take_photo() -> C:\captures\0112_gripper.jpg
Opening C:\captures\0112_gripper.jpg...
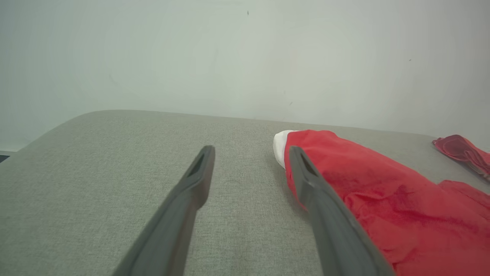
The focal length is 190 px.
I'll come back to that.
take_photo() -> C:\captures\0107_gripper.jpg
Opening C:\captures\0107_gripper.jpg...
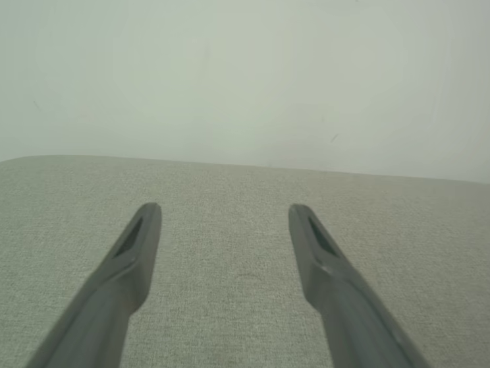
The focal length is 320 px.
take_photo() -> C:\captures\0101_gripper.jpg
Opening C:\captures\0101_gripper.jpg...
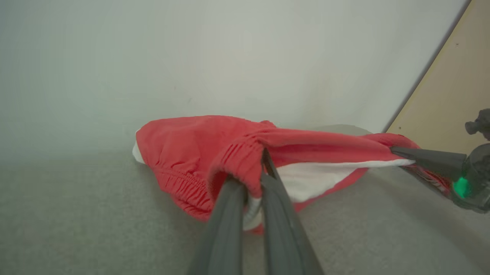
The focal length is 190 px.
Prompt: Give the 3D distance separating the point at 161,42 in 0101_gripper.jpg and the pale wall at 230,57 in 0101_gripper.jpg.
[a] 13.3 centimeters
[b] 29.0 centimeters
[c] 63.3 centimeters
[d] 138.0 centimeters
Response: [a] 13.3 centimeters

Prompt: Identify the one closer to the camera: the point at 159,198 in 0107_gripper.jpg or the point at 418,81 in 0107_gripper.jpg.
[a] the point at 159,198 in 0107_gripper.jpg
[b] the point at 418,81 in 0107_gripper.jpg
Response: [a] the point at 159,198 in 0107_gripper.jpg

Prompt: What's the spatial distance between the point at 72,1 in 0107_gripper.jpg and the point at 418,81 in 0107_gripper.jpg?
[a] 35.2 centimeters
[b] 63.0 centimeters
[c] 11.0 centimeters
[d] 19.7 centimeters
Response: [b] 63.0 centimeters

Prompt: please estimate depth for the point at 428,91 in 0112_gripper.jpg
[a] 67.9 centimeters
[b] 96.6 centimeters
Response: [a] 67.9 centimeters

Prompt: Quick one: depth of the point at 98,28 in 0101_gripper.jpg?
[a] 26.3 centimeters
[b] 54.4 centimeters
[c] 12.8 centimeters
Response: [a] 26.3 centimeters

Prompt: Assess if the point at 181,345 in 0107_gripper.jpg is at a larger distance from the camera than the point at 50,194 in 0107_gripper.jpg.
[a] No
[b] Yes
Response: [a] No

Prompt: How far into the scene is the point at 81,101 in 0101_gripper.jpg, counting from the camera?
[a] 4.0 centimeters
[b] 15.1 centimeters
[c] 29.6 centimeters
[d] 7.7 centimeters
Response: [c] 29.6 centimeters

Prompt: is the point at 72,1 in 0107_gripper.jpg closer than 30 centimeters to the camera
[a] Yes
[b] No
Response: [b] No

